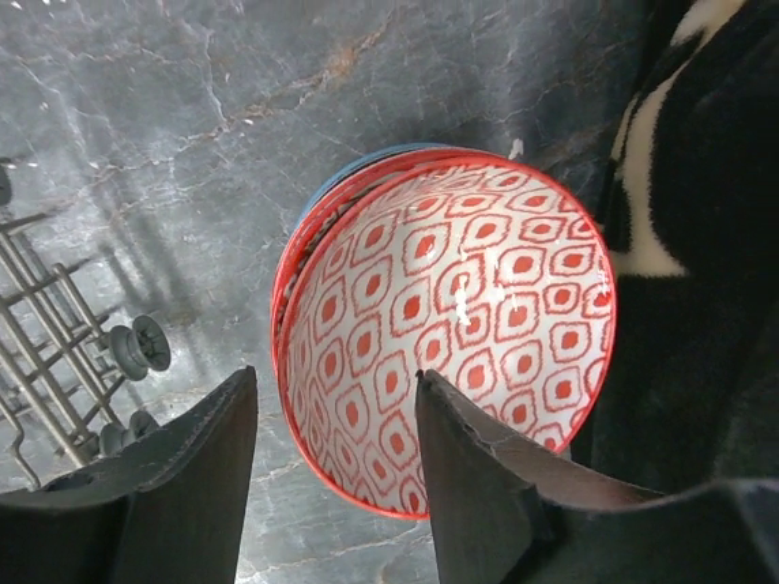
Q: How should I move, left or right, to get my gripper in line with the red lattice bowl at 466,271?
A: right
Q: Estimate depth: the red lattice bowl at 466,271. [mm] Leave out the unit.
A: 202
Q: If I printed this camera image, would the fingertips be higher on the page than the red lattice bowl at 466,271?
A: no
